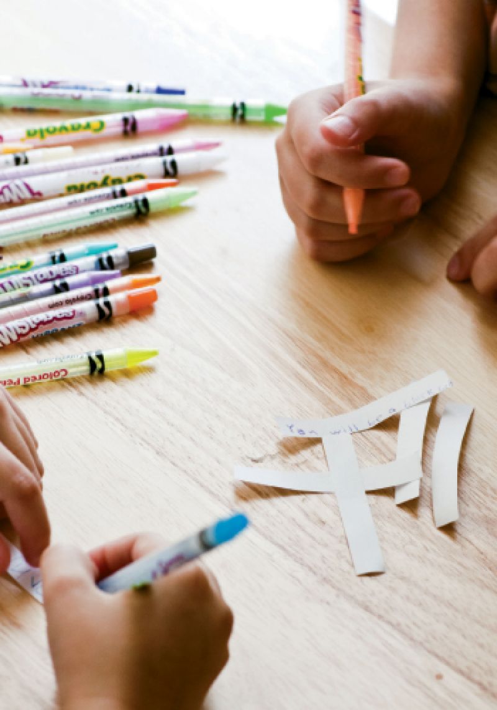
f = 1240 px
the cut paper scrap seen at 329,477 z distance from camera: 57.3 cm
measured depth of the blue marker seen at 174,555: 45.1 cm
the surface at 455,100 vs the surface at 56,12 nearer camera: The surface at 455,100
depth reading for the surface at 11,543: 54.1 cm
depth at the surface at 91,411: 59.1 cm
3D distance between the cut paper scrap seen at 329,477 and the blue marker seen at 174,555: 13.8 cm
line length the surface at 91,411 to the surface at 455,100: 28.6 cm
